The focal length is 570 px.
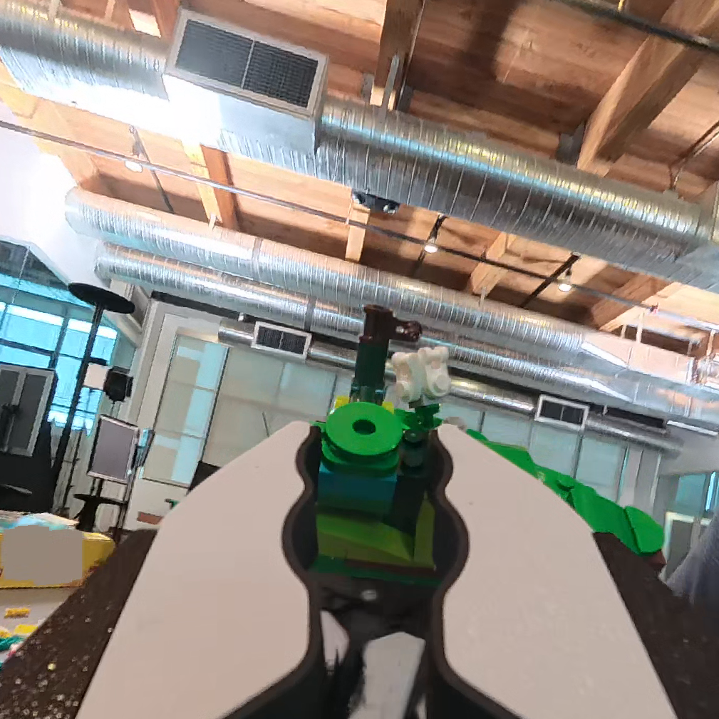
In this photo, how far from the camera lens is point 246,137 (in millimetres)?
3186

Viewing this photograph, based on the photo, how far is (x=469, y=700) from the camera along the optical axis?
0.062 meters

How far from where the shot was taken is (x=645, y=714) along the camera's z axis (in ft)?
0.191

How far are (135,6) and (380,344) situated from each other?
3.717 meters

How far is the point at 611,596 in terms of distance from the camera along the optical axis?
0.076m

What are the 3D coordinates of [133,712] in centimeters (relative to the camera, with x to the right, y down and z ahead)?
(-2.6, 4.1, 6.0)

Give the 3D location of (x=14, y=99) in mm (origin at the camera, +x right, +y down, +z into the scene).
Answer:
(-2351, -1673, 4460)

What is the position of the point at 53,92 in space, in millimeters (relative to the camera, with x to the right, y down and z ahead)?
(-1520, -1254, 3257)

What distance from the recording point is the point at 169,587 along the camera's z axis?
78 mm

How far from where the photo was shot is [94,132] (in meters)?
5.184

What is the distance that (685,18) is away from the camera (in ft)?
8.965

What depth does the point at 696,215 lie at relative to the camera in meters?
3.183

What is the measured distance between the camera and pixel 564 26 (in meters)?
3.205
